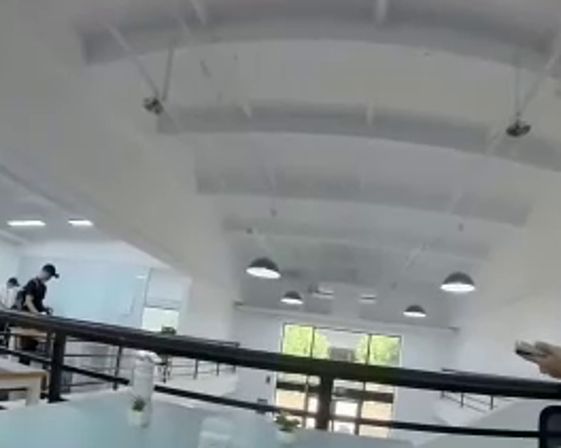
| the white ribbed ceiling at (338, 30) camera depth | 2642 millimeters |
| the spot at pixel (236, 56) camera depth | 3324 millimeters |
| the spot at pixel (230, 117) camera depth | 4264 millimeters |
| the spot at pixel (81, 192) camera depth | 3369 millimeters |
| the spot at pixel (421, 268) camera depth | 6313 millimeters |
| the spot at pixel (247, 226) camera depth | 6412 millimeters |
